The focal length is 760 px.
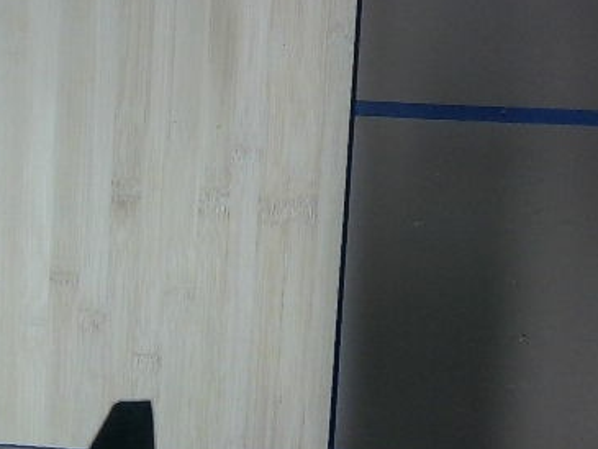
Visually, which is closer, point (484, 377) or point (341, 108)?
point (341, 108)

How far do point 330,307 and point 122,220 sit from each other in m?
0.147

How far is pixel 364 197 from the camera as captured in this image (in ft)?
1.646

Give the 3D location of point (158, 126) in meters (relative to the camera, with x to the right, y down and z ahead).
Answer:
(-0.090, -0.063, 0.484)

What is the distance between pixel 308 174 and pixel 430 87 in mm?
97

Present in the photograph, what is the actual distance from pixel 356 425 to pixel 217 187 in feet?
0.618

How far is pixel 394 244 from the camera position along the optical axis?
1.661 ft

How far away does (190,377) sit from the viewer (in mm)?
511

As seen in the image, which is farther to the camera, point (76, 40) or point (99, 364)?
point (99, 364)

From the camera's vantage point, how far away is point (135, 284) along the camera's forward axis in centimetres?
50.0

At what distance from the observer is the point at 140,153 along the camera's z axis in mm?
487

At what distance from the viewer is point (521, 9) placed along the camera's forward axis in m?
0.480

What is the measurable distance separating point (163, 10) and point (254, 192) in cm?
12.9

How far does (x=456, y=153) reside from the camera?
495 mm

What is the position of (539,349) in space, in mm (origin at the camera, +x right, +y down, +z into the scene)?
(161, 84, 514)

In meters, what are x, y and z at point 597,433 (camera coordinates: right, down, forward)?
(0.201, 0.141, 0.522)

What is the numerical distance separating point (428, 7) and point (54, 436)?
1.236 feet

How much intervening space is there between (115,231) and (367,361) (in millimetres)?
189

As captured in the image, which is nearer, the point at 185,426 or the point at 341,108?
the point at 341,108

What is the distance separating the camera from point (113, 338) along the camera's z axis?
50.7cm

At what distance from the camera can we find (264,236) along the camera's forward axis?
49.5 centimetres
